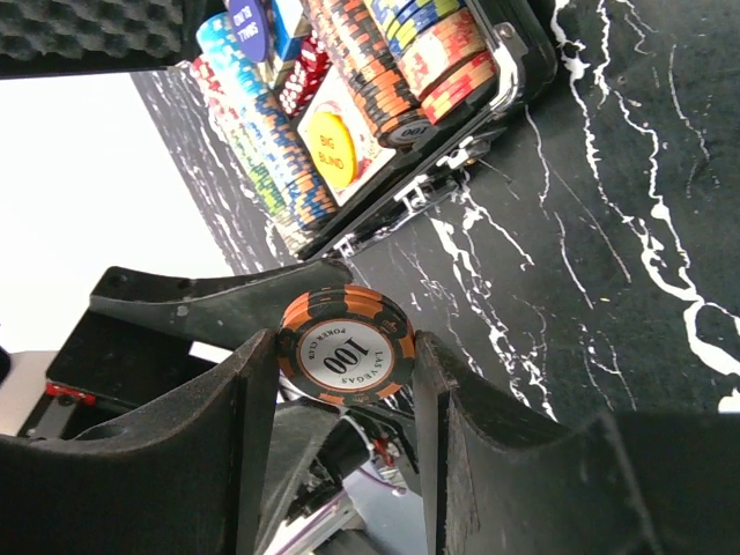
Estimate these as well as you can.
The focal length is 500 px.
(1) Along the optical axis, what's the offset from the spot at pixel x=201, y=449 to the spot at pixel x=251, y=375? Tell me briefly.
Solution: Roughly 1.2in farther from the camera.
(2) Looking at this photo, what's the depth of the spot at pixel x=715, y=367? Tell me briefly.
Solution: About 8.6in from the camera.
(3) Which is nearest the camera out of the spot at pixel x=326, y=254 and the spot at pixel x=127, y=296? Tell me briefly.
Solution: It looks like the spot at pixel x=127, y=296 is nearer.
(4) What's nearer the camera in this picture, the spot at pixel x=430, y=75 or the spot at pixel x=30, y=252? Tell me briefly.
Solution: The spot at pixel x=430, y=75, it seems.
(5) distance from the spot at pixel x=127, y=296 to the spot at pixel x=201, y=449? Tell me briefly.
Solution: Straight line: 6.5in.
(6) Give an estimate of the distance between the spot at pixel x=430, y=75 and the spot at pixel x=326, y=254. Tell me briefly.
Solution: I'd say 8.3in.
